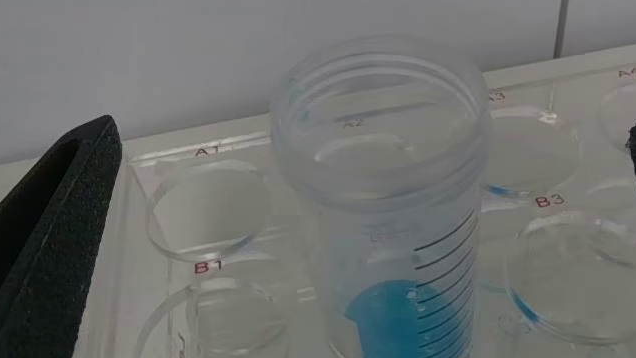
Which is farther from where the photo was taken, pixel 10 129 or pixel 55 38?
pixel 10 129

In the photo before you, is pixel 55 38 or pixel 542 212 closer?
pixel 542 212

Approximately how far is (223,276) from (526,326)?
10.3cm

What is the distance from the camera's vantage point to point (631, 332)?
186 millimetres

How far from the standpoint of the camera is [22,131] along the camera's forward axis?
0.287m

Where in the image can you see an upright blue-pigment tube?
[403,280]

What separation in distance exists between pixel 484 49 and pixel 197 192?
0.145m

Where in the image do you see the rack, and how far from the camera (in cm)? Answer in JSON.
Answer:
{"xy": [589, 280], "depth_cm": 20.0}

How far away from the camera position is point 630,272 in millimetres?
199

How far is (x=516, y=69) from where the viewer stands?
29.8 centimetres

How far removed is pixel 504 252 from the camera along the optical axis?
0.698 feet

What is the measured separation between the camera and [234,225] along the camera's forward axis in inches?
9.69

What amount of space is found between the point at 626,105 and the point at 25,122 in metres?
0.256

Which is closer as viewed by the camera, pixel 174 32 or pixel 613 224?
pixel 613 224

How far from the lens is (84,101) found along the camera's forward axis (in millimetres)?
281

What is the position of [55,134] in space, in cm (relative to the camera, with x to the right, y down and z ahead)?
(-11.9, -2.0, 29.1)

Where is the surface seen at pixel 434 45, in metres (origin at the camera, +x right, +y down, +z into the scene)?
(0.053, -0.060, 0.289)

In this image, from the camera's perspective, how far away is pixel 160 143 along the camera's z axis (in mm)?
291
